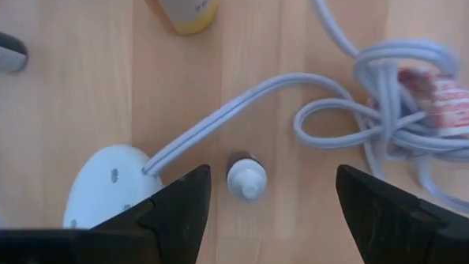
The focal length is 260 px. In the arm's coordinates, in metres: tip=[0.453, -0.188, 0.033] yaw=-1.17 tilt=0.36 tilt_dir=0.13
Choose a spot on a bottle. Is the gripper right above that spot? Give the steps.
Bottle: pixel (246, 178)
Going straight down, the gripper lands at: (270, 181)
Gap right in the image ≈ -0.010 m
Gap up in the image ≈ 0.002 m
Image right, in the arm's axes = (cos(yaw), sin(yaw)) = (cos(-1.17), sin(-1.17)) = (0.390, -0.921)
Image up, in the arm's axes = (-sin(yaw), cos(yaw)) = (0.921, 0.390)
Move = gap right * image right + gap up * image up = -0.010 * (0.390, -0.921) + 0.002 * (0.921, 0.390) = (-0.002, 0.010) m
Target = tip + move = (0.453, -0.188) + (-0.002, 0.010) = (0.451, -0.178) m
Distance to move = sqrt((-0.002)^2 + 0.010^2) = 0.010 m
Lined up (within 0.02 m)? 0.010 < 0.02, so yes
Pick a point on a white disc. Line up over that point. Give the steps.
White disc: pixel (103, 185)
Going straight down, the gripper lands at: (270, 181)
Gap right in the image ≈ -0.073 m
Gap up in the image ≈ -0.004 m
Image right, in the arm's axes = (cos(yaw), sin(yaw)) = (cos(-1.17), sin(-1.17)) = (0.390, -0.921)
Image up, in the arm's axes = (-sin(yaw), cos(yaw)) = (0.921, 0.390)
Move = gap right * image right + gap up * image up = -0.073 * (0.390, -0.921) + (-0.004) * (0.921, 0.390) = (-0.032, 0.066) m
Target = tip + move = (0.453, -0.188) + (-0.032, 0.066) = (0.421, -0.122) m
Distance to move = sqrt((-0.032)^2 + 0.066^2) = 0.073 m
Lined up before moving (within 0.02 m)? 0.073 >= 0.02, so no
